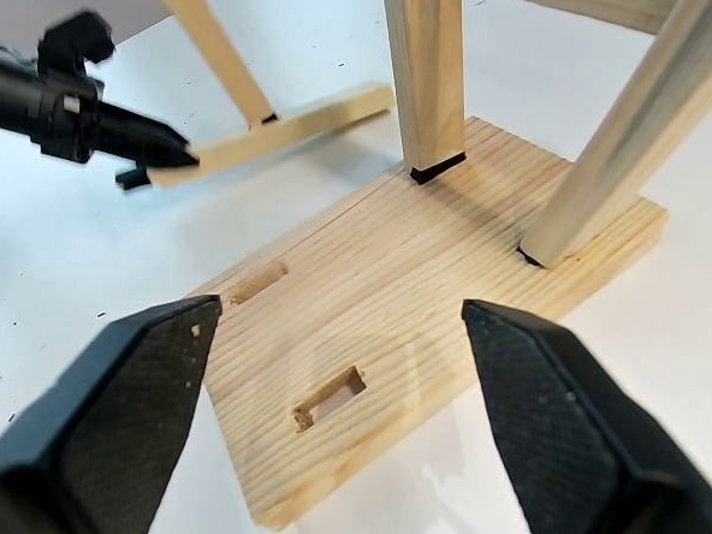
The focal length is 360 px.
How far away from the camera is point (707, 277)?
17.2 centimetres

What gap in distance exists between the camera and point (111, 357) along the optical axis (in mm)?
63

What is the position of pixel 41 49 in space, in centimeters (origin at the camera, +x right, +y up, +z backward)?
(-19.8, 13.7, -23.2)

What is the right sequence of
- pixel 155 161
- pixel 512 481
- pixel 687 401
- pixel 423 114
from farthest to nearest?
1. pixel 155 161
2. pixel 423 114
3. pixel 687 401
4. pixel 512 481

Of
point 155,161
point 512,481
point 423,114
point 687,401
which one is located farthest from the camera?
point 155,161

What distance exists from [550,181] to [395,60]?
0.107 metres

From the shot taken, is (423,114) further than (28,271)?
No

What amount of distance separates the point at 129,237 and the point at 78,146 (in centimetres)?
7.5

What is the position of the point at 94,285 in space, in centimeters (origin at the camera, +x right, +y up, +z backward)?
(-19.8, -1.4, -27.8)

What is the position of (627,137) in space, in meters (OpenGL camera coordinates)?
(0.084, 0.040, -0.115)

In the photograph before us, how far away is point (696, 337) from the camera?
15.9cm

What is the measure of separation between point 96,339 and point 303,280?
0.460 ft

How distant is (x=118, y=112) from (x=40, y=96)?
1.73 inches

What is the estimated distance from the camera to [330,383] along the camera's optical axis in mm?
168

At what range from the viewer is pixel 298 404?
16.6 cm

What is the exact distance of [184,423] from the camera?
0.081 metres

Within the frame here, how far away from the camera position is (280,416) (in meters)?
0.165

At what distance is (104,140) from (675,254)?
0.354 m

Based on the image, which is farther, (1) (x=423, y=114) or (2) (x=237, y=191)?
(2) (x=237, y=191)

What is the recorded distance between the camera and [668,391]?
151 mm

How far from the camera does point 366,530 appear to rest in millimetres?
150

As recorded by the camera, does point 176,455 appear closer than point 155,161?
Yes
